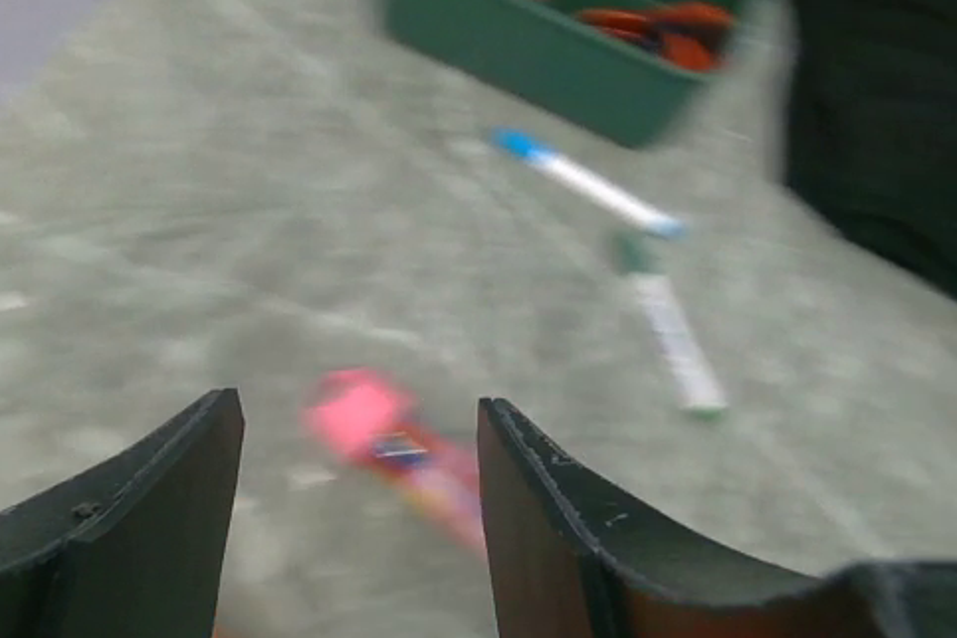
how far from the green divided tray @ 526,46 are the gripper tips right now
Approximately 38.3 centimetres.
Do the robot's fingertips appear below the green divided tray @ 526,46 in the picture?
Yes.
